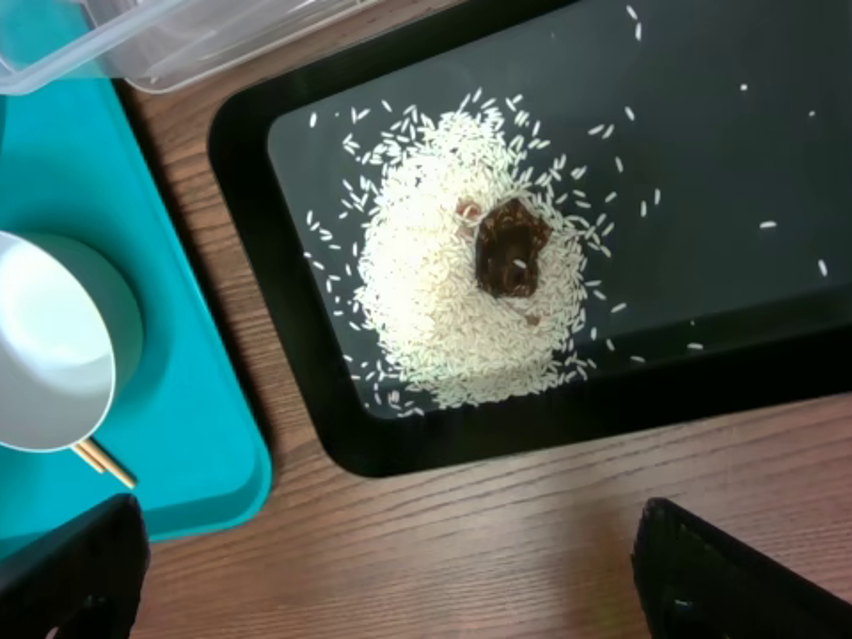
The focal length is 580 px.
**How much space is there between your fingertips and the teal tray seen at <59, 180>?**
about 294 millimeters

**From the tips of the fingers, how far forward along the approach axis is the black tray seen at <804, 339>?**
about 159 millimeters

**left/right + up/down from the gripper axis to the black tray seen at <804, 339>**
187 millimeters to the right and 45 millimeters down

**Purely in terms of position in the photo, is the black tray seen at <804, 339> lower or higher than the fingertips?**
higher

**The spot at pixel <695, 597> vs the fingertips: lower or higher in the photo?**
lower

